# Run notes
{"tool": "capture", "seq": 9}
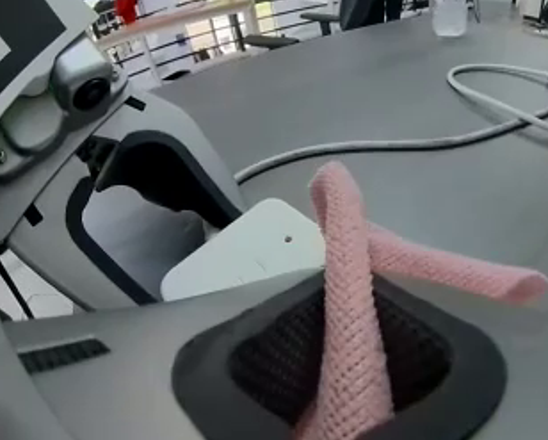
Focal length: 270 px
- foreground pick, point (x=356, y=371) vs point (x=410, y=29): point (x=356, y=371)
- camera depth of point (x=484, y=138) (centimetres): 18.4
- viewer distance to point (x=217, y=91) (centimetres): 37.8
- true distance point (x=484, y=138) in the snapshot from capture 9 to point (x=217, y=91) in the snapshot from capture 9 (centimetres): 36.2
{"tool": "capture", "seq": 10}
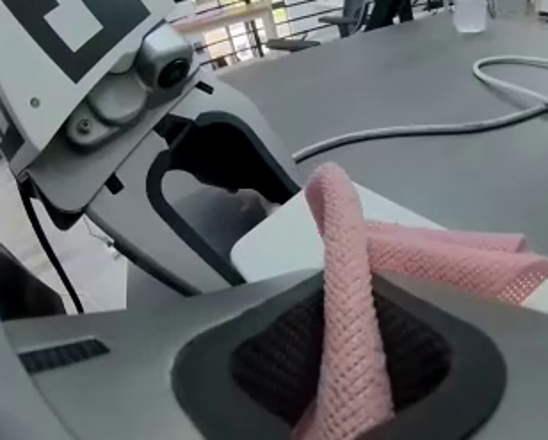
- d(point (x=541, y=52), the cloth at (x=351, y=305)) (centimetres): 50.8
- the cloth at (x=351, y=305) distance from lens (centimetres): 8.6
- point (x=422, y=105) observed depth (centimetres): 23.8
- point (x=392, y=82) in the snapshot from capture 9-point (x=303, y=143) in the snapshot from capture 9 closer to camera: point (x=303, y=143) in the snapshot from capture 9
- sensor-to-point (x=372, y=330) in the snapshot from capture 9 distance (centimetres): 9.7
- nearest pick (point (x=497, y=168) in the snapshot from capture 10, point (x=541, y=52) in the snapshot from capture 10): point (x=497, y=168) in the snapshot from capture 10
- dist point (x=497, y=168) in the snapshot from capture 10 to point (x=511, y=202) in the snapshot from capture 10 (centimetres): 3.6
